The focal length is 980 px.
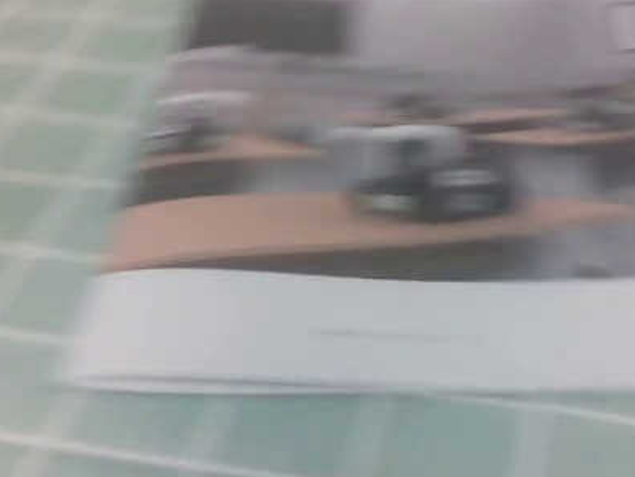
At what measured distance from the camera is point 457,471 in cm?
27.6

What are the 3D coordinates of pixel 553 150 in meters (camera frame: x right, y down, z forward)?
(0.091, -0.034, 0.380)

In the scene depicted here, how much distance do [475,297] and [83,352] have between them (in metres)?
0.130

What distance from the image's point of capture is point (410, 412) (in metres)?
0.293

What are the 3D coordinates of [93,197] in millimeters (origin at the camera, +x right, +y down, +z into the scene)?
(-87, -16, 383)

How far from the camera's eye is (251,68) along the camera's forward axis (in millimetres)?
430

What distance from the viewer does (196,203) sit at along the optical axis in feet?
1.189

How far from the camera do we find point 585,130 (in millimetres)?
388

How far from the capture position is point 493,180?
0.368 m

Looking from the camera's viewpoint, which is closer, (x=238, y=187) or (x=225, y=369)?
(x=225, y=369)

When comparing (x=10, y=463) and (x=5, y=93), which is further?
(x=5, y=93)

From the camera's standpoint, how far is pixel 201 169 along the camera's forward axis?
377 millimetres

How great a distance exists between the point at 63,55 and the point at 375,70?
146 mm

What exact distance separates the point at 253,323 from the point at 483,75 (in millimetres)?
168

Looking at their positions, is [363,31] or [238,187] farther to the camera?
[363,31]

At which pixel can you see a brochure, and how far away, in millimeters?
(412, 182), 370 millimeters

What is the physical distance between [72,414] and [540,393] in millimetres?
144

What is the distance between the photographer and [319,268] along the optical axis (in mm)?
337
